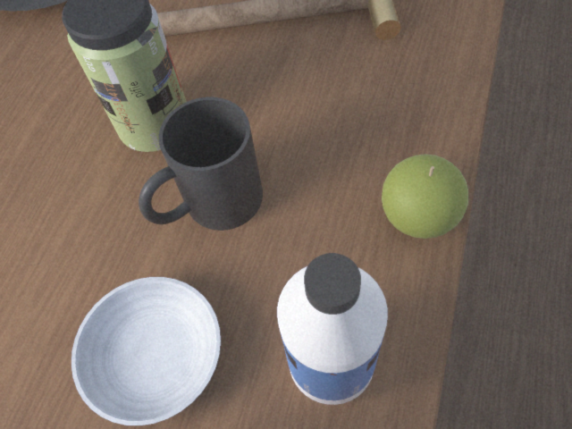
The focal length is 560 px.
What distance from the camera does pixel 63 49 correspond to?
2.038 ft

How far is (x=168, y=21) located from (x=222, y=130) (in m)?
0.194

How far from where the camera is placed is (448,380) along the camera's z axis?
1147 mm

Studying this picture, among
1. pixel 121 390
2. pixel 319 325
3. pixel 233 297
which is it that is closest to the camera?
pixel 319 325

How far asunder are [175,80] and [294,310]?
27.1cm

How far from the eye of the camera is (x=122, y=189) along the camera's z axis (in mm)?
523

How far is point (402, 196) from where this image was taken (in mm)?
435

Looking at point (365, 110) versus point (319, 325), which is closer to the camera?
point (319, 325)

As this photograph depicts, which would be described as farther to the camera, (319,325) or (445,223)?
(445,223)

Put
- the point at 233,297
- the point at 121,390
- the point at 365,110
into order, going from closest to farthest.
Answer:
the point at 121,390 < the point at 233,297 < the point at 365,110

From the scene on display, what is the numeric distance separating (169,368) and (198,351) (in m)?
0.026

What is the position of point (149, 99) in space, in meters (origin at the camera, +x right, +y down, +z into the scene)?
(-0.117, -0.098, 0.478)

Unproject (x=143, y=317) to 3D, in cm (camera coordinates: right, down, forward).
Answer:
(-11.6, 8.4, 45.4)

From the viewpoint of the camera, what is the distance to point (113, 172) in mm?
534

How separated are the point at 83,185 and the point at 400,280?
12.02 inches

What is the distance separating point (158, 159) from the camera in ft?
1.763

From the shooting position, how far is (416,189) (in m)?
0.430

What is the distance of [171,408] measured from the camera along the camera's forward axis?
1.329 feet

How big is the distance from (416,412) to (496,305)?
2.917 ft

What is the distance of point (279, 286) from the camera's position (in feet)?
1.523

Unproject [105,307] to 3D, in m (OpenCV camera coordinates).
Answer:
(-0.145, 0.074, 0.446)

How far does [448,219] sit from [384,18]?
0.250m
